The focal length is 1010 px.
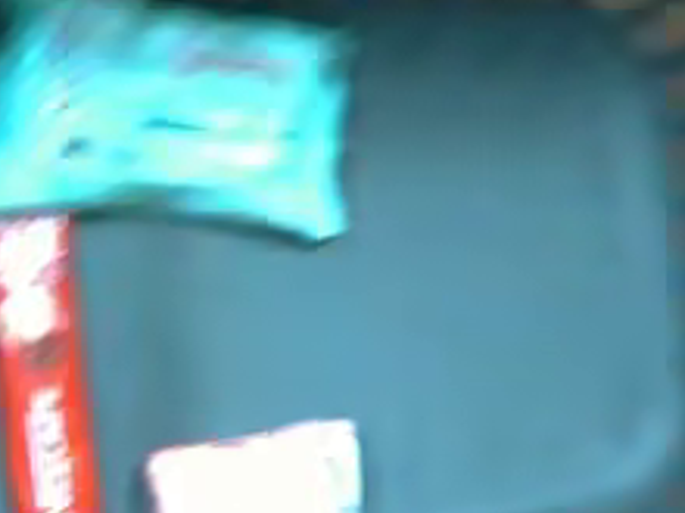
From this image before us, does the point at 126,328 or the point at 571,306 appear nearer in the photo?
the point at 126,328

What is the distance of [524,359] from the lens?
1.392 ft

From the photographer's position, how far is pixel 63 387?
36.5 centimetres

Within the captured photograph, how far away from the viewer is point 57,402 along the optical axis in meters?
0.364

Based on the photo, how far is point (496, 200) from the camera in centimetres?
42.6

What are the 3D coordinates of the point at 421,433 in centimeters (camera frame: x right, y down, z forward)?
(3.3, 7.2, 40.8)

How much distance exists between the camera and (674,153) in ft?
1.454

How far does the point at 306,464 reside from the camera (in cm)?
39.1

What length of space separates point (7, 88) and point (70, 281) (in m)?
0.069

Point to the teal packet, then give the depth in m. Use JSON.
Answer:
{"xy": [163, 119], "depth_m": 0.362}

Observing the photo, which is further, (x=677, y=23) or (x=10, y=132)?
(x=677, y=23)

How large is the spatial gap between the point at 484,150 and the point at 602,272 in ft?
0.250

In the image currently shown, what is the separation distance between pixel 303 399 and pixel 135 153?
0.369 ft

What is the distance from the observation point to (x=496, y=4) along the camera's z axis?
0.424 metres

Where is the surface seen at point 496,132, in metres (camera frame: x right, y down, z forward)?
(0.066, -0.053, 0.427)

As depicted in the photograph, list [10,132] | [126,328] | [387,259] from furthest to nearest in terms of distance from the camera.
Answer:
1. [387,259]
2. [126,328]
3. [10,132]

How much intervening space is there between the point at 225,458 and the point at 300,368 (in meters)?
0.044

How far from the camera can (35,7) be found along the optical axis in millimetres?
357
